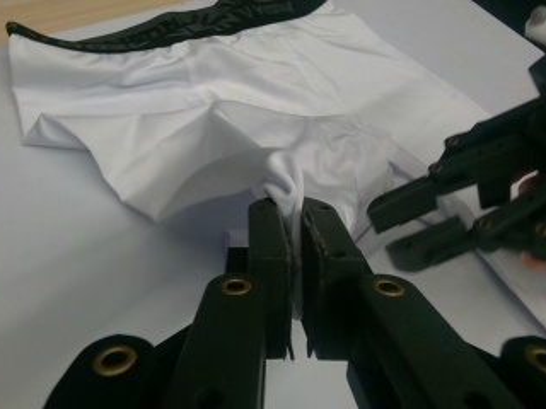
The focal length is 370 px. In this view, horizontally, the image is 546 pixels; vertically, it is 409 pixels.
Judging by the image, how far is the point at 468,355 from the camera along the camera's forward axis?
0.175ft

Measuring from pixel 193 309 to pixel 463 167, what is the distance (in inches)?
6.74

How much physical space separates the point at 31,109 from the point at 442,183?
10.62 inches

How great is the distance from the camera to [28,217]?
212 millimetres

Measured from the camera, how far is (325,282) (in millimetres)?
74

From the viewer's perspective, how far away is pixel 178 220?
0.237m

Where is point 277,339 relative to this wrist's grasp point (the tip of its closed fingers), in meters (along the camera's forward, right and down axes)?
(-0.038, -0.003, 0.020)

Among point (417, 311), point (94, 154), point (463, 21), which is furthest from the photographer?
point (463, 21)

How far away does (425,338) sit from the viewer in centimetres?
5.7

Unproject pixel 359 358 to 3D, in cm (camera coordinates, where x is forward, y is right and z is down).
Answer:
(7.1, 1.6, 2.9)

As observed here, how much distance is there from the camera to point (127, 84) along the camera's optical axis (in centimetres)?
28.3

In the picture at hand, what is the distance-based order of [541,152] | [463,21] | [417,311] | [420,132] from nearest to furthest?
[417,311], [541,152], [420,132], [463,21]

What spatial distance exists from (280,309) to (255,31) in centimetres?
31.8

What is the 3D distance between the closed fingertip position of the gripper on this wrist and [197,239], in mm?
132

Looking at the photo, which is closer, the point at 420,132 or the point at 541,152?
the point at 541,152

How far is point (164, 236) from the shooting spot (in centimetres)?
22.9

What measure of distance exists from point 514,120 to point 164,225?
21.2cm

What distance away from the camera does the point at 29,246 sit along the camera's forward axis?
204mm

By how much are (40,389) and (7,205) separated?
0.354 feet

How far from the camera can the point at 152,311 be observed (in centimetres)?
20.5

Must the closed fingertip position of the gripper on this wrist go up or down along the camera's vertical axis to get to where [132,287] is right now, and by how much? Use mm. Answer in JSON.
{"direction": "down", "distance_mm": 40}

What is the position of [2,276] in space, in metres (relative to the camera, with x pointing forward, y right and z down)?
(0.192, -0.146, 0.039)

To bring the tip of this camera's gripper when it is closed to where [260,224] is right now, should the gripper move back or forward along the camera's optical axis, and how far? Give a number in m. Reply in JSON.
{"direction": "back", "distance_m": 0.022}

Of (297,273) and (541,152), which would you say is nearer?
(297,273)

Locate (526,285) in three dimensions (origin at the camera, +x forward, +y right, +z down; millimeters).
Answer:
(288, 192, 61)

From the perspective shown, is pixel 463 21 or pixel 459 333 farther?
pixel 463 21

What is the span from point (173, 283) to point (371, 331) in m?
0.172
